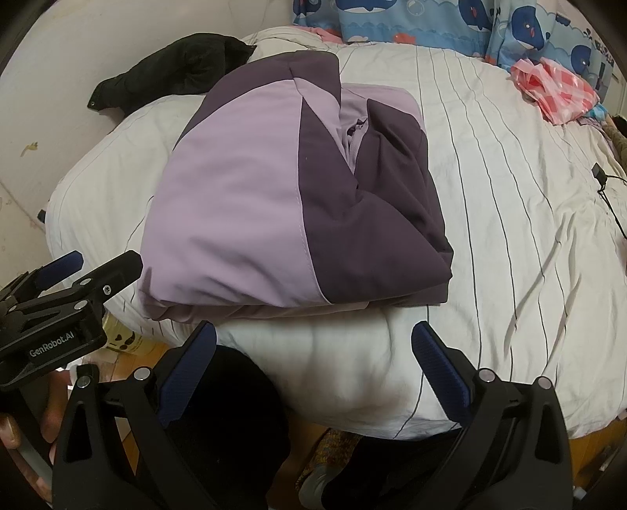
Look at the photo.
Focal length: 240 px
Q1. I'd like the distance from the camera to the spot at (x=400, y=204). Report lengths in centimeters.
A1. Approximately 19.8 cm.

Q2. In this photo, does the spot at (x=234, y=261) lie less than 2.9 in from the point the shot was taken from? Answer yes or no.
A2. No.

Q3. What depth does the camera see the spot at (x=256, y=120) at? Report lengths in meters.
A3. Approximately 0.216 m.

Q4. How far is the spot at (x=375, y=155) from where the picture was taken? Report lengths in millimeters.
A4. Approximately 236 mm.

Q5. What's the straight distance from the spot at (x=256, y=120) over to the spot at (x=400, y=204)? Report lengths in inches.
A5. Approximately 6.5 in.

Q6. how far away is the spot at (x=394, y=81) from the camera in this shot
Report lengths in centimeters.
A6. Approximately 56.1 cm.

